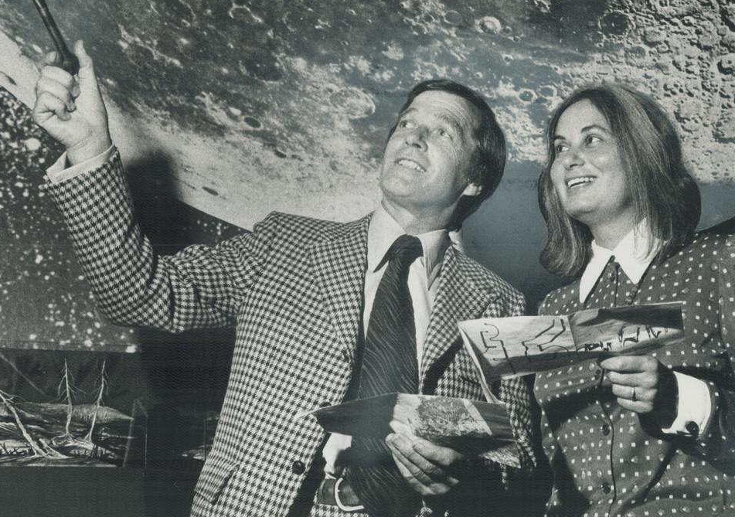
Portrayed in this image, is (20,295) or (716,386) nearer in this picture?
(716,386)

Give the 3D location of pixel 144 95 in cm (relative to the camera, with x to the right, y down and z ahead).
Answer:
(-52, -38, 210)

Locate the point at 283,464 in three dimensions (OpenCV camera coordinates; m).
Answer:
(-0.16, 0.38, 1.73)

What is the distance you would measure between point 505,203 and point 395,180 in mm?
313

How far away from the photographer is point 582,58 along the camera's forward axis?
7.04 feet

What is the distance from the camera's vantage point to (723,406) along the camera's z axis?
1.60 m

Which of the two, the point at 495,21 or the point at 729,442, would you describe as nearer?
the point at 729,442

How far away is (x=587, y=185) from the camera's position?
1.97 m

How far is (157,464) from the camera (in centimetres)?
199

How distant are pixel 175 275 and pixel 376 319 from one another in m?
0.42

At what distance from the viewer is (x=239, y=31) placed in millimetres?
2097

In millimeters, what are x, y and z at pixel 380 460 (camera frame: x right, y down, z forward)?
(26, 391, 1794)

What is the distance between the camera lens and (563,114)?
206cm

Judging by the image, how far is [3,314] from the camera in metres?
1.99

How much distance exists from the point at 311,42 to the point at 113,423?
965 millimetres

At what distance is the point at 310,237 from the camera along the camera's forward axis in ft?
6.44

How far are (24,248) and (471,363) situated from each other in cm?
101

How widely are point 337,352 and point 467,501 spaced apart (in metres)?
0.40

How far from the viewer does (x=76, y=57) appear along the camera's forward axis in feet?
6.16

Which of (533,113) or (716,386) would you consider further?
(533,113)

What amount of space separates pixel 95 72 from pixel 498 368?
114 centimetres
